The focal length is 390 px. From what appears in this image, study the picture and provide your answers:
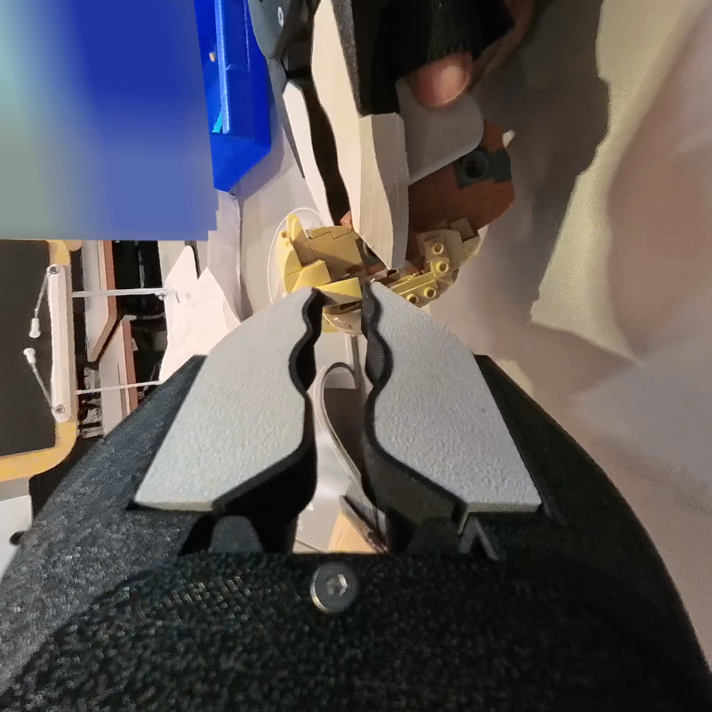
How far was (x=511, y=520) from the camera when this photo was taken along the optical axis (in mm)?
64

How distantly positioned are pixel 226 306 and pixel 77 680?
391 millimetres

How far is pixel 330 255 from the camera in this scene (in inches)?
5.95

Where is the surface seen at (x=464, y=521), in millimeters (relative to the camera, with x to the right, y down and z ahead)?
(17, 26, 65)

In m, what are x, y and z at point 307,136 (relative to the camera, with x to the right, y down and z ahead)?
(-0.022, -0.099, 0.163)

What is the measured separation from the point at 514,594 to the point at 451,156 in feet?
0.461

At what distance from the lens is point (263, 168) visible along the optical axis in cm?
37.5

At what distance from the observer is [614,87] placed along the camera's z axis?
0.154 metres

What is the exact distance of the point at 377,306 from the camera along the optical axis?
4.46 inches

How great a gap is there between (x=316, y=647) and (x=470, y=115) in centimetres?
16.7

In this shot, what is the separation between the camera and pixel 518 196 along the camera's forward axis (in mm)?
188

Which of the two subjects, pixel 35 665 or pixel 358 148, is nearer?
pixel 35 665

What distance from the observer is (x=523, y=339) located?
195mm

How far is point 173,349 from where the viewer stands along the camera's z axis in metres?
0.475

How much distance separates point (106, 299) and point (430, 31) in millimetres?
1830

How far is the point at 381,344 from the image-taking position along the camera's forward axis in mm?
98

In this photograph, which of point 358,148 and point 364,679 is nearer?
point 364,679

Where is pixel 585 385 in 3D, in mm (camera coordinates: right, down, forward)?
(100, 11, 176)

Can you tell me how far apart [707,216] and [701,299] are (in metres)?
0.030

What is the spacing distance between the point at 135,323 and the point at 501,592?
86.75 inches
